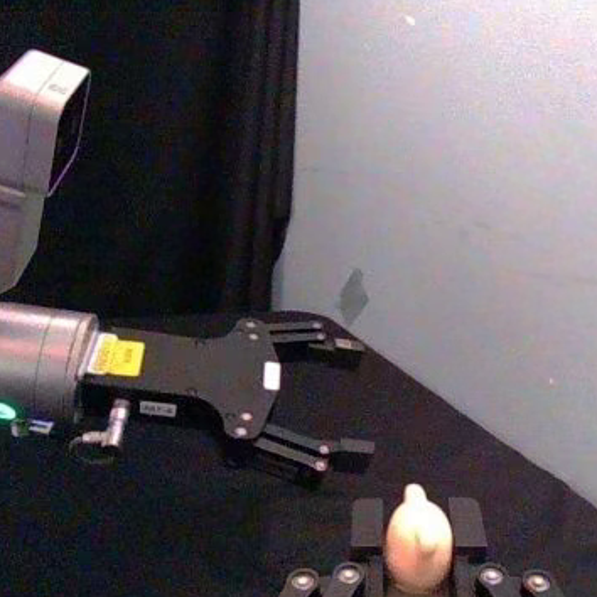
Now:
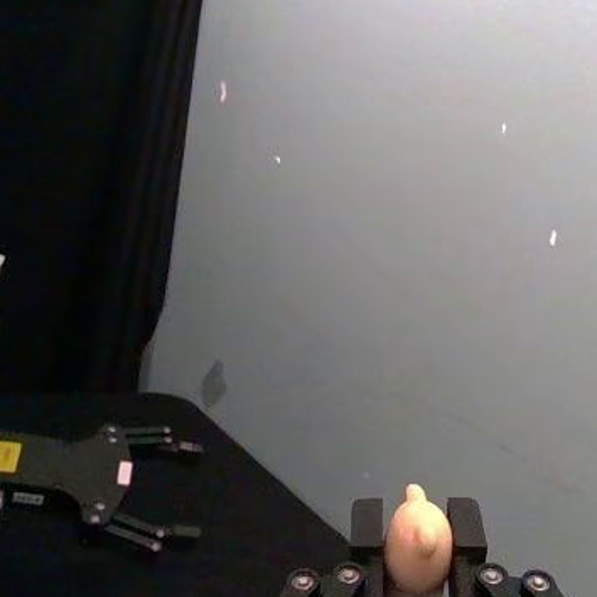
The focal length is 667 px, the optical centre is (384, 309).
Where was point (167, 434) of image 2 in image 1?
[318, 330]
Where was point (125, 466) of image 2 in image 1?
[272, 367]
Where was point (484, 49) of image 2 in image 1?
out of view
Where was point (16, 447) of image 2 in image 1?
[137, 347]
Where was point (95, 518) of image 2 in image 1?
[241, 431]
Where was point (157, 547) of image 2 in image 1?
[322, 466]
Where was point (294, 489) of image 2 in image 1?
[460, 403]
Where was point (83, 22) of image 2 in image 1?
out of view
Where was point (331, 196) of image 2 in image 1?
[482, 44]
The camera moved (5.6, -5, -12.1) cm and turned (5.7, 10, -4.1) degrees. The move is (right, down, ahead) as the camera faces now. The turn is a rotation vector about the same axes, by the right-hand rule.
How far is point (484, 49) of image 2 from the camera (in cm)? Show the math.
In image 1: out of view, so can't triangulate
Estimated depth ≈ 60.4 cm
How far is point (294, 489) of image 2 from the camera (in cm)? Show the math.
In image 1: (460, 403)
Lens distortion: small
With the camera's turn undone = (460, 403) rotated by (-5.7, -10, 4.1) degrees = (334, 473)
Shift in x = 334 - 294 = 40 px
Pixels from centre = 334 - 384 = -50 px
Depth = (focal length × move right - pixels from centre × move ahead) / shift = (667 × 5.6 - (-50) × (-12.1)) / 40 = (3735.2 - 605) / 40 = 3130.2 / 40 = 78.3 cm
